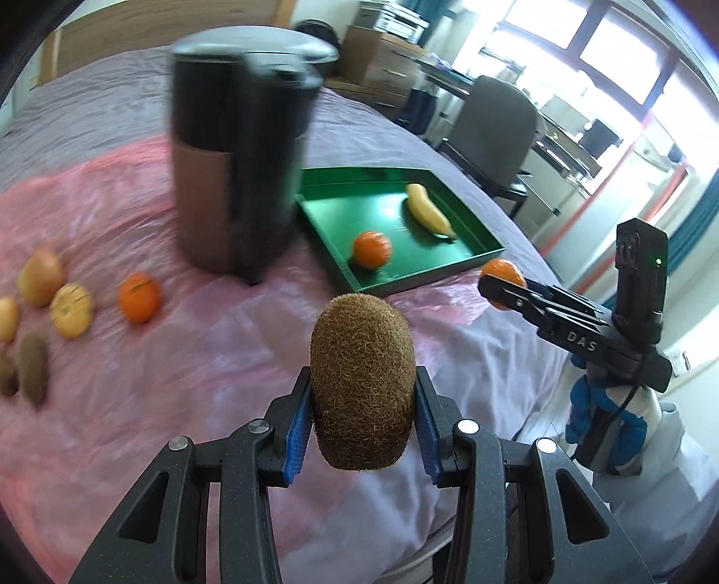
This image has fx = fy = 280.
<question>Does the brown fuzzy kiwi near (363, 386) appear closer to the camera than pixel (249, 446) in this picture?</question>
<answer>no</answer>
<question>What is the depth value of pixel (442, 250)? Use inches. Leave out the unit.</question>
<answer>15.5</answer>
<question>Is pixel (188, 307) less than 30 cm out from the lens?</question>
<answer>yes</answer>
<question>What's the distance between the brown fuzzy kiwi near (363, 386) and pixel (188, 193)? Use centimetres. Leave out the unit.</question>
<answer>21.9</answer>
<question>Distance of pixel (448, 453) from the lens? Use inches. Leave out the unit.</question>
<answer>2.7</answer>
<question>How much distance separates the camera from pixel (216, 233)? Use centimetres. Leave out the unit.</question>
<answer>22.9</answer>
